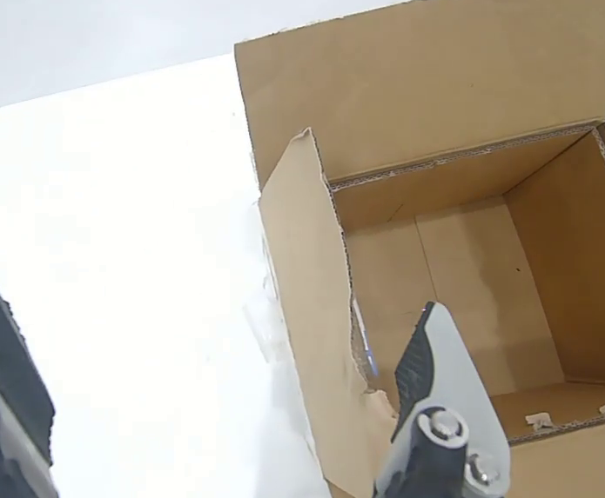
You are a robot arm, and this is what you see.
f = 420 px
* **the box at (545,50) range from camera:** 0.374 meters
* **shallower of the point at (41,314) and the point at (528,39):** The point at (528,39)
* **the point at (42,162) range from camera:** 0.517 meters
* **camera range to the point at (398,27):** 0.326 meters
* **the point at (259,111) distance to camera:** 0.324 meters
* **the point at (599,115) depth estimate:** 0.403 meters
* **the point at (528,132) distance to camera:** 0.401 meters
